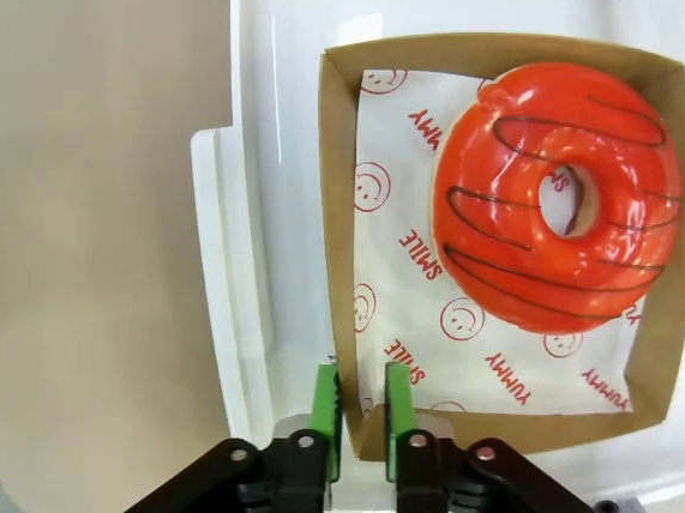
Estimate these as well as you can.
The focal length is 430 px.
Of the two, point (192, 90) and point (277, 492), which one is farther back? point (192, 90)
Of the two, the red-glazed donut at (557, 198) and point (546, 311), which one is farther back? the red-glazed donut at (557, 198)
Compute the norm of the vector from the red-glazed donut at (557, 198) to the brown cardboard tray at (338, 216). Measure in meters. 0.09 m
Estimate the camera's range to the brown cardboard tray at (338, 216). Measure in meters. 0.15 m
